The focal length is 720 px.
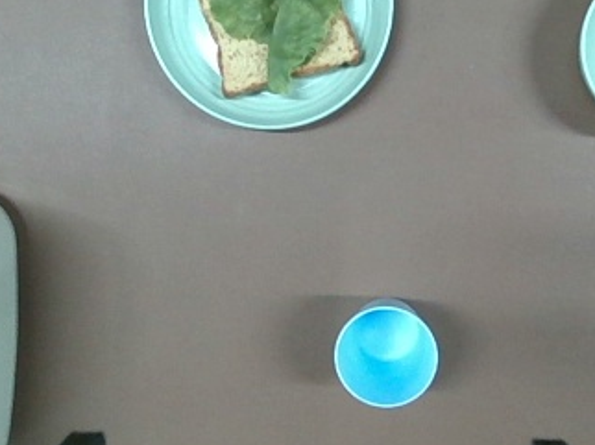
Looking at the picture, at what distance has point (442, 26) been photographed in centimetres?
58.4

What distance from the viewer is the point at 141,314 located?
2.084 ft

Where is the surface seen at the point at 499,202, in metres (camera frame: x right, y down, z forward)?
(0.172, -0.017, 0.594)

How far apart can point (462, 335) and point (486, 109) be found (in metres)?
0.194

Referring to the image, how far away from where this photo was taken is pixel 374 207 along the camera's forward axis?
0.606 metres

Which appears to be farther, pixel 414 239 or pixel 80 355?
pixel 80 355

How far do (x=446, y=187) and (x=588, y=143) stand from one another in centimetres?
12.6

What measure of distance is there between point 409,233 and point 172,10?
0.268 meters

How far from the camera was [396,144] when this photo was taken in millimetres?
598

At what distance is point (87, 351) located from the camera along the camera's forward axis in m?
0.643

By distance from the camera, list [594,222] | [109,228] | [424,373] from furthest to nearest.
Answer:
[109,228]
[594,222]
[424,373]

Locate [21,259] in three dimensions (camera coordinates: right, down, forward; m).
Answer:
(-0.236, 0.031, 0.639)

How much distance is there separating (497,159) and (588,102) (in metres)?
0.090

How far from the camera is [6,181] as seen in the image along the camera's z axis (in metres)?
0.634

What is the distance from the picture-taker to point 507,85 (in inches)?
22.97

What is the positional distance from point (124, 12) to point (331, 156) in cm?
21.0

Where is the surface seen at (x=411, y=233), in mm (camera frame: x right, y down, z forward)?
(98, 9, 605)

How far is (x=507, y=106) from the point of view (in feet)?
1.920

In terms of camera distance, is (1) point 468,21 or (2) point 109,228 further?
(2) point 109,228

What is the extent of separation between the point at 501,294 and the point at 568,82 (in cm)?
18.8

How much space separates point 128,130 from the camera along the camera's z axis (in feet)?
2.029

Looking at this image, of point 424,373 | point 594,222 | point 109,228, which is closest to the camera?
point 424,373
